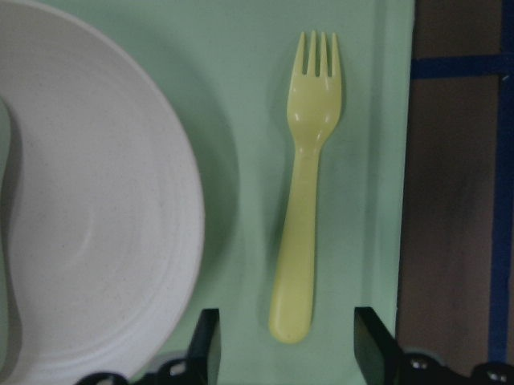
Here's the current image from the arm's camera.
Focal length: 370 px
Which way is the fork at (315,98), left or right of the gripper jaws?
right
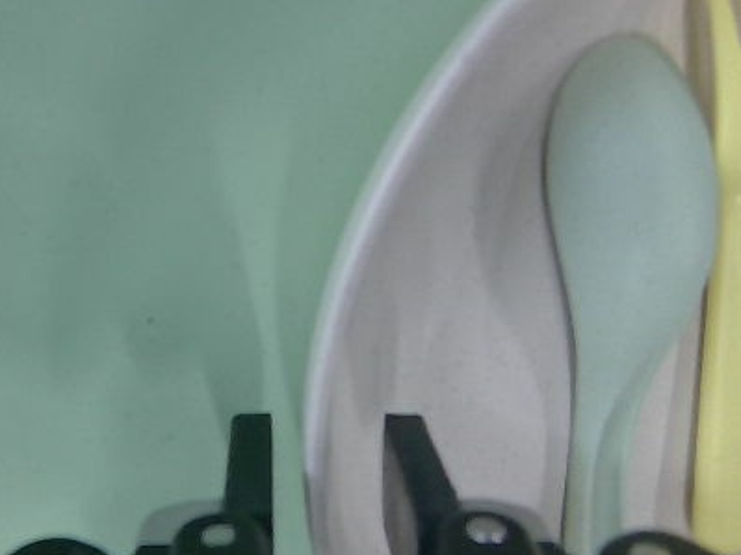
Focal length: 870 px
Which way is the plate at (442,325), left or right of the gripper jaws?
right
